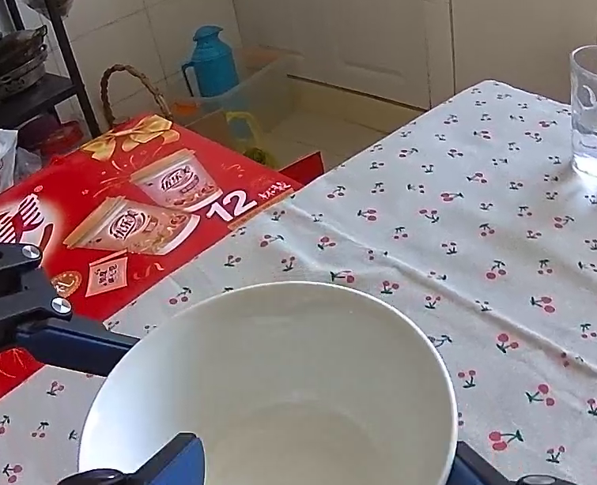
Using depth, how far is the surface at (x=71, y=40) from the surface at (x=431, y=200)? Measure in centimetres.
It comes to 147.2 centimetres.
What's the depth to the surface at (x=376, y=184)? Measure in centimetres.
I'd say 46.8 centimetres.
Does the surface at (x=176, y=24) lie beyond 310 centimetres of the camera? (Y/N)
N
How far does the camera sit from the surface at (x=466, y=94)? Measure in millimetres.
Estimated at 582 millimetres.
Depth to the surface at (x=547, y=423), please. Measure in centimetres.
About 27.4 centimetres from the camera.
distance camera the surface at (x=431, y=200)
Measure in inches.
The surface at (x=431, y=200) sits about 17.3 inches away.
